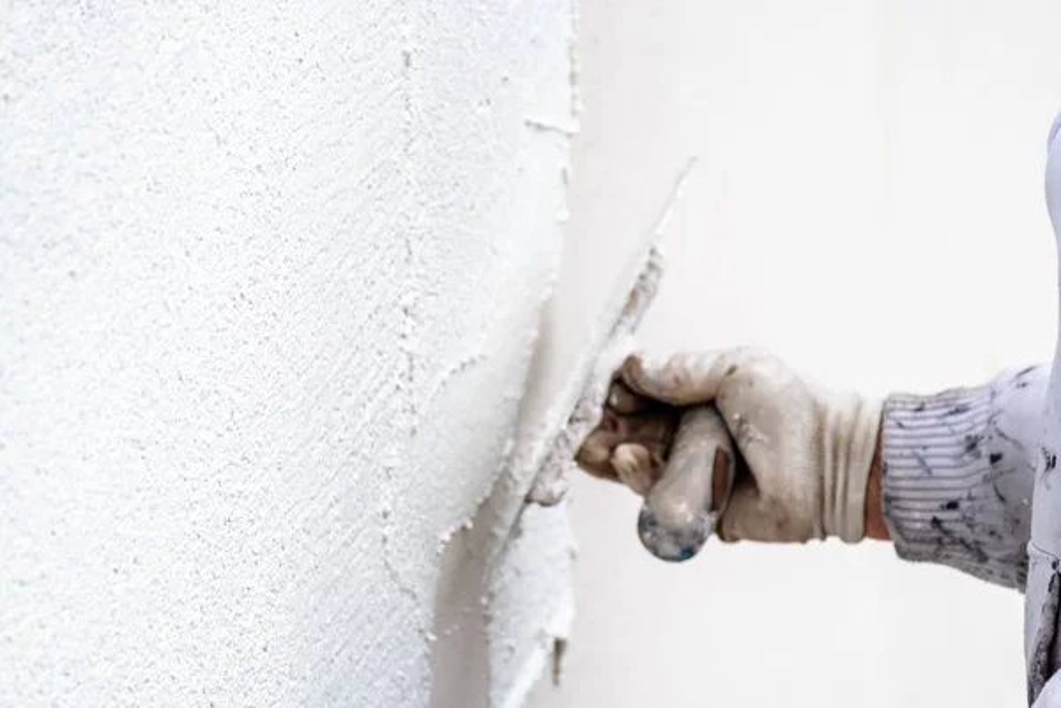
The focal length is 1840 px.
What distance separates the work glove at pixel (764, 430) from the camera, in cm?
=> 90.4
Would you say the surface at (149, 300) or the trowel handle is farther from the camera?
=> trowel handle
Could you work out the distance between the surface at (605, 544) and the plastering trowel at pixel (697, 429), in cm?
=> 17.6
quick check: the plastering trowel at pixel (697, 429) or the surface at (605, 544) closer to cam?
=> plastering trowel at pixel (697, 429)
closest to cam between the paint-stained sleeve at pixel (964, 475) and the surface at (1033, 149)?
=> paint-stained sleeve at pixel (964, 475)
